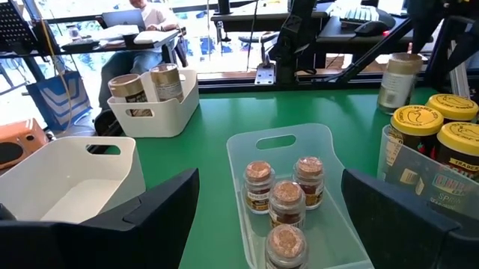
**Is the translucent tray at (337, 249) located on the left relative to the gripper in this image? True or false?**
false

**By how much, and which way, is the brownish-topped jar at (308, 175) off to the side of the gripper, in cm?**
right 7 cm

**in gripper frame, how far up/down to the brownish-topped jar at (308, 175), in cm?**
down 8 cm

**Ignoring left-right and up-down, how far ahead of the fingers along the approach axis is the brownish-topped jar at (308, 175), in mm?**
about 156 mm

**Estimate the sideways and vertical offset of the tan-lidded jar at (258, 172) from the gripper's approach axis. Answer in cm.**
right 1 cm; down 8 cm

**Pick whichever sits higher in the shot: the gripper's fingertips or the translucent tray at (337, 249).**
the gripper's fingertips

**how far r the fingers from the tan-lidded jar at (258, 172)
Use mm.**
about 176 mm

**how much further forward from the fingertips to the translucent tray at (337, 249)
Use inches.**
about 4 in

